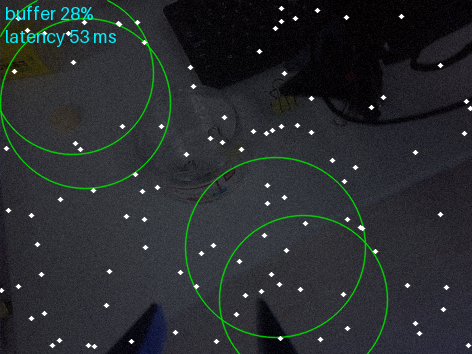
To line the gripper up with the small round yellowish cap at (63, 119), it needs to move 21 cm left.
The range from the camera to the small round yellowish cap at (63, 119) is 40 cm.
